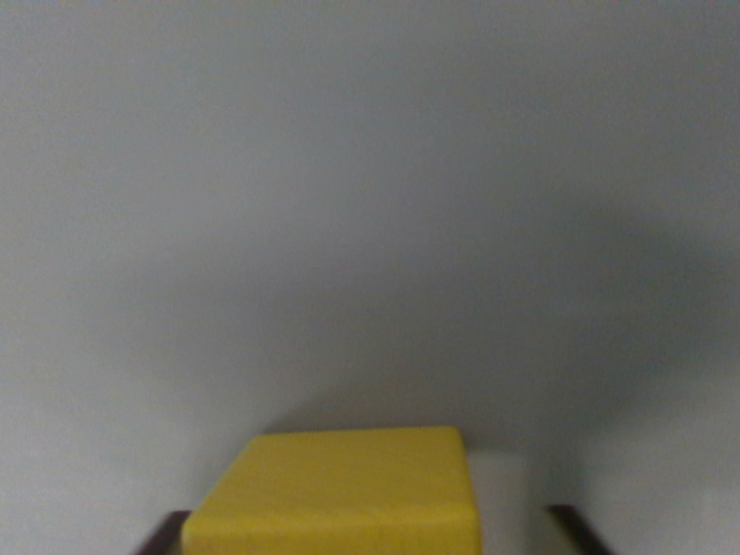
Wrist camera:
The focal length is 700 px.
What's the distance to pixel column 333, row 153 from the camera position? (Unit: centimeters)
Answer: 14cm
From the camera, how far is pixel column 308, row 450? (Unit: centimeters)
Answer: 13cm
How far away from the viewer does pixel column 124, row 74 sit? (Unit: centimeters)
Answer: 14cm
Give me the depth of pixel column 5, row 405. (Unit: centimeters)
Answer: 15cm
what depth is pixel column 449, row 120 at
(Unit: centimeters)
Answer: 14cm
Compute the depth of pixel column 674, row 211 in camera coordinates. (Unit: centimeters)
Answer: 14cm
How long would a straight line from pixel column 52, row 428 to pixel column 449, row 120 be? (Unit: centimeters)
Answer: 10cm
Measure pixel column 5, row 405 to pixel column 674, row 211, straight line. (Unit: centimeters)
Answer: 14cm
